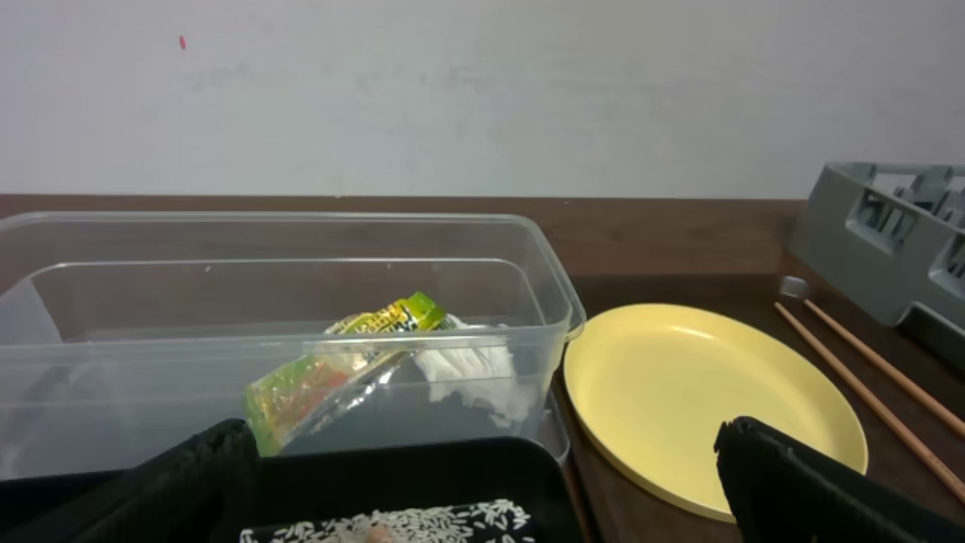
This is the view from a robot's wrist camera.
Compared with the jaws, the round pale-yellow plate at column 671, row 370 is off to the right.
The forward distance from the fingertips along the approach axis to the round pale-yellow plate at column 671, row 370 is 219 millimetres.
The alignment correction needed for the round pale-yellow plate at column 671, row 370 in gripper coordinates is 136 millimetres right and 149 millimetres down.
